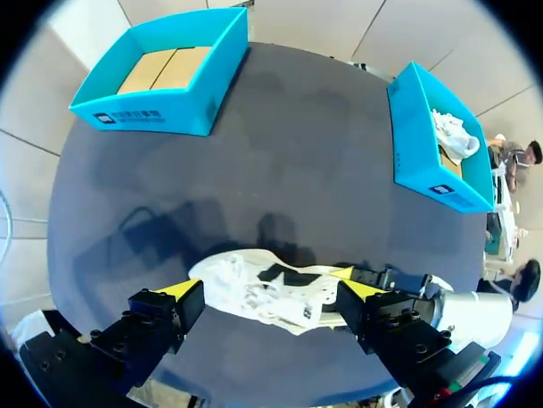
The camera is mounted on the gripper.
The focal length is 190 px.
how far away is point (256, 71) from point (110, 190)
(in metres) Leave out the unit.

0.438

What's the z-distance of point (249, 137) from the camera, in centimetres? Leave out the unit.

34.7

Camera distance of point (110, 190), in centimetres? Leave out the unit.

31.3

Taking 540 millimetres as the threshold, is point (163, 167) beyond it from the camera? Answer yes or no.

no

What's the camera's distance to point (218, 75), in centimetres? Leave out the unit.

27.9

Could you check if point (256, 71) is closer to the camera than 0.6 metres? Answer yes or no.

yes

